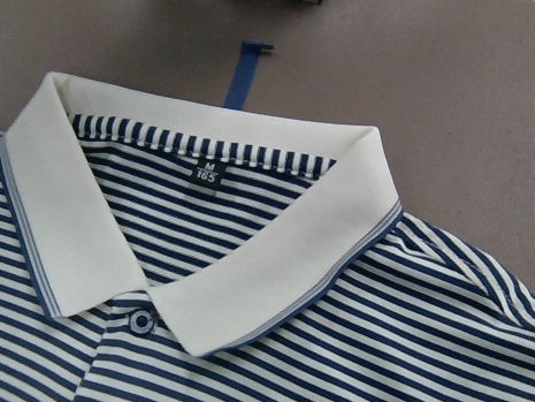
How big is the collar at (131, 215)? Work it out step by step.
Actual size ≈ 16.4 cm
Opposite edges: (8, 194), (358, 254)
Size in the image = √((358 − 8)² + (254 − 194)²) = 355 px
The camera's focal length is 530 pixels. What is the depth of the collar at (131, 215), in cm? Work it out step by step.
Distance = focal length × actual size ÷ size in the image = 530 × 16.4 ÷ 355 = 24.5 cm
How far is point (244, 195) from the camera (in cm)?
25.0
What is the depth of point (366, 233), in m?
0.235
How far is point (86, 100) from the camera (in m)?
0.257
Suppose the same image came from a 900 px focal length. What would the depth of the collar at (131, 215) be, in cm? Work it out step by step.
Distance = focal length × actual size ÷ size in the image = 900 × 16.4 ÷ 355 = 41.6 cm
